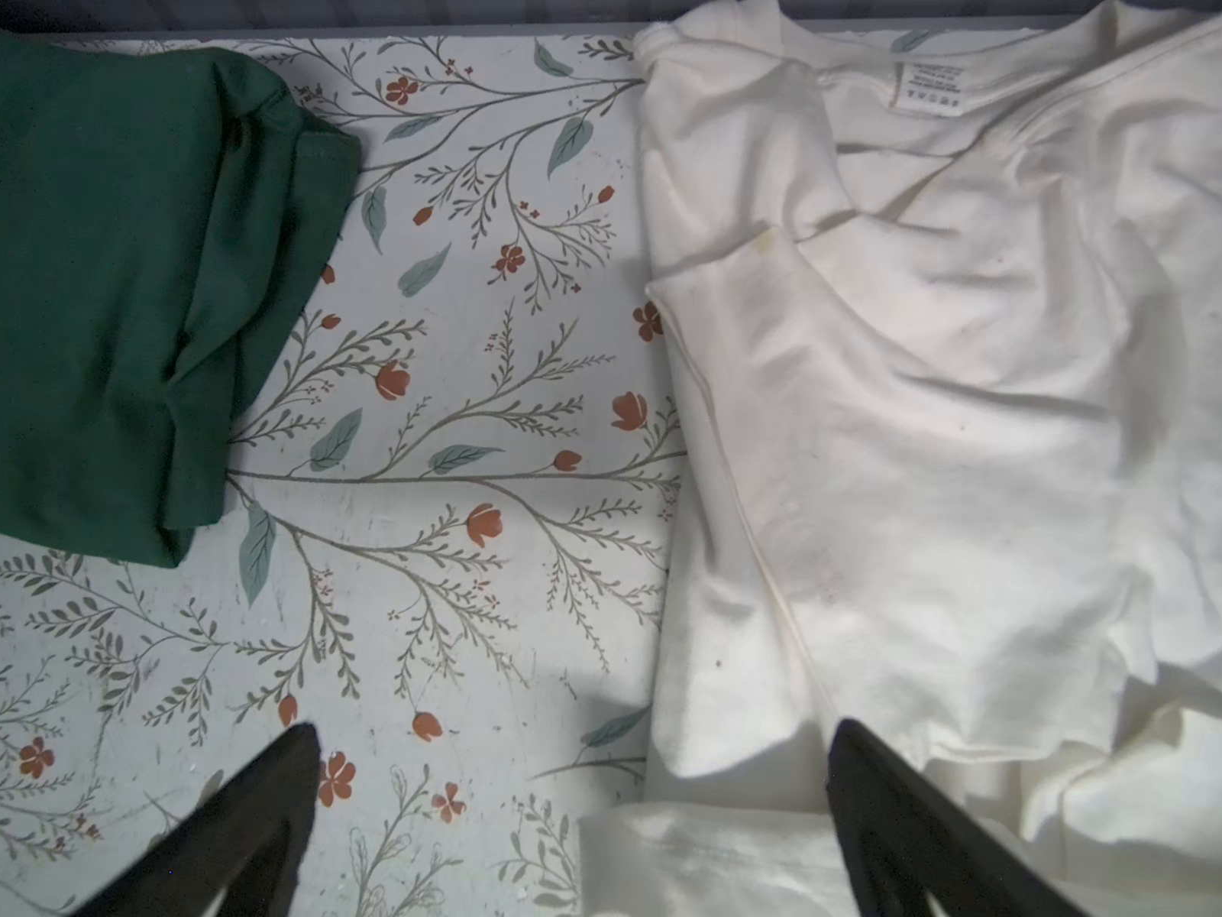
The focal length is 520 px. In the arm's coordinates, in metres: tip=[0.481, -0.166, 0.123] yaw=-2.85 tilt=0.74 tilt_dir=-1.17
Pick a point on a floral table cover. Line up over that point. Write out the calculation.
Floral table cover: pixel (415, 597)
Going straight down, the gripper lands at: (593, 681)
Gap right in the picture: about -0.071 m
Gap up in the picture: about 0.030 m
Picture right, in the arm's axes = (cos(yaw), sin(yaw)) = (cos(-2.85), sin(-2.85)) = (-0.958, -0.287)
Picture up, in the arm's axes = (-sin(yaw), cos(yaw)) = (0.287, -0.958)
Move = gap right * picture right + gap up * picture up = -0.071 * (-0.958, -0.287) + 0.030 * (0.287, -0.958) = (0.077, -0.008) m
Target = tip + move = (0.481, -0.166) + (0.077, -0.008) = (0.558, -0.174) m
Length of the move = sqrt(0.077^2 + (-0.008)^2) = 0.077 m
Lined up to begin with (within 0.02 m)? 0.077 >= 0.02, so no
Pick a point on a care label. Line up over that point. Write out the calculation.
Care label: pixel (929, 84)
Going straight down, the gripper lands at: (593, 681)
Gap right in the picture: about 0.160 m
Gap up in the picture: about 0.242 m
Picture right, in the arm's axes = (cos(yaw), sin(yaw)) = (cos(-2.85), sin(-2.85)) = (-0.958, -0.287)
Picture up, in the arm's axes = (-sin(yaw), cos(yaw)) = (0.287, -0.958)
Move = gap right * picture right + gap up * picture up = 0.160 * (-0.958, -0.287) + 0.242 * (0.287, -0.958) = (-0.084, -0.278) m
Target = tip + move = (0.481, -0.166) + (-0.084, -0.278) = (0.397, -0.444) m
Length of the move = sqrt((-0.084)^2 + (-0.278)^2) = 0.290 m
Lined up to begin with (within 0.02 m)? 0.290 >= 0.02, so no
